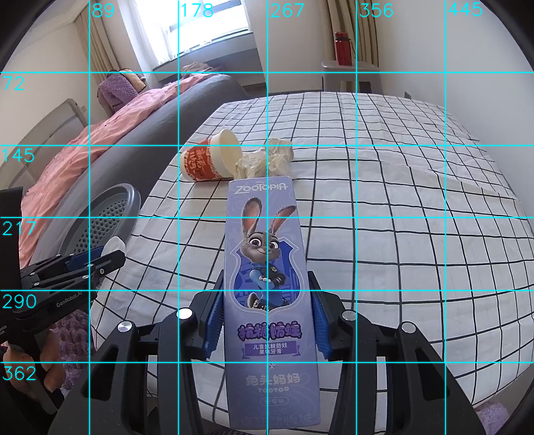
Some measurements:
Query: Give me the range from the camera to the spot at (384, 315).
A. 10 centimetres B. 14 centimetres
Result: B. 14 centimetres
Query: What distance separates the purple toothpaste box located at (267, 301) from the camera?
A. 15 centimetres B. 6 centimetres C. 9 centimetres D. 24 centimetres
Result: C. 9 centimetres
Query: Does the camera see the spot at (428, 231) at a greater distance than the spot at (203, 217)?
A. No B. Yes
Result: A. No
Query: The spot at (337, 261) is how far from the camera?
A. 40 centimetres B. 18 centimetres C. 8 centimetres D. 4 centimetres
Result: B. 18 centimetres
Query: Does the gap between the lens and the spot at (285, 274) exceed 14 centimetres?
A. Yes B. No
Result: B. No
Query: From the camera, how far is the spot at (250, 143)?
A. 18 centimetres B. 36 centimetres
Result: B. 36 centimetres
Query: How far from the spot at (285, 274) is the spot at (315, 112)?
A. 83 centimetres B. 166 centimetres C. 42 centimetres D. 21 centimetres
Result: C. 42 centimetres
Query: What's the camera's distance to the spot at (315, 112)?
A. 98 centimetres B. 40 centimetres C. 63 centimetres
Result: B. 40 centimetres
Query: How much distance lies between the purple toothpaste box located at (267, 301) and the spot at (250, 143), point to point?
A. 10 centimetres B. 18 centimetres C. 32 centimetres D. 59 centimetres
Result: C. 32 centimetres
